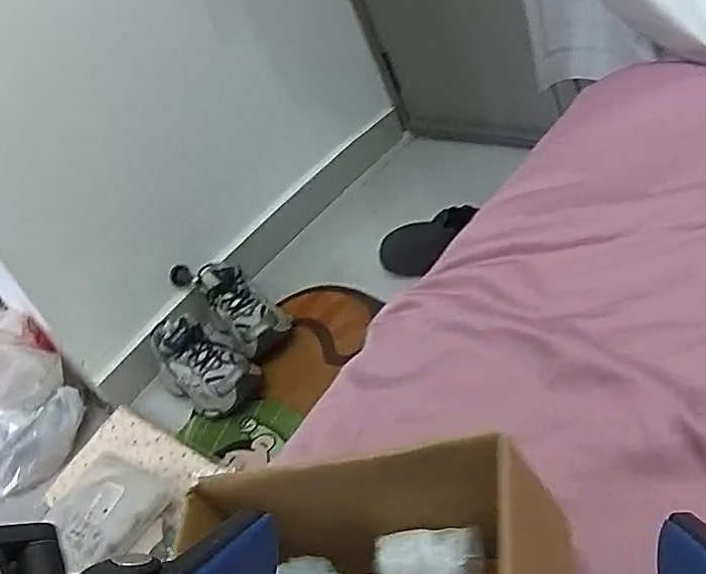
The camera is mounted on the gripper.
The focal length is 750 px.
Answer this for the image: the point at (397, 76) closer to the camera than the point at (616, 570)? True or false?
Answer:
false
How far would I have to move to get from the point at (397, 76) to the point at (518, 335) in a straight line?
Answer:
133.2 cm or so.
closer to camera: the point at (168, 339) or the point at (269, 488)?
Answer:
I'd say the point at (269, 488).
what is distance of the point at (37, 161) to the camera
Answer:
The depth is 120.6 cm.
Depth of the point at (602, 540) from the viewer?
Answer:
I'd estimate 32.0 cm.
